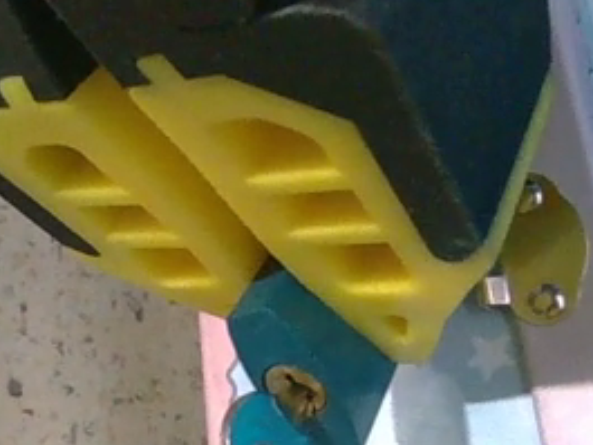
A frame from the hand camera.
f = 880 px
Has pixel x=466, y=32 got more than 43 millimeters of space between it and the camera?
yes

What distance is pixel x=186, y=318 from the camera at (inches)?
It's roughly 8.1 inches from the lens.

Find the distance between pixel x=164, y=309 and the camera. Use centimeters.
20.2 centimeters, roughly.

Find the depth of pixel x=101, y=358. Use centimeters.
Estimated at 18.4 centimeters.

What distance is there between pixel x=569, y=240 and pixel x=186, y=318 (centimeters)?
approx 9.9 centimeters

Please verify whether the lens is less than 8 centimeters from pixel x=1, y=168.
no

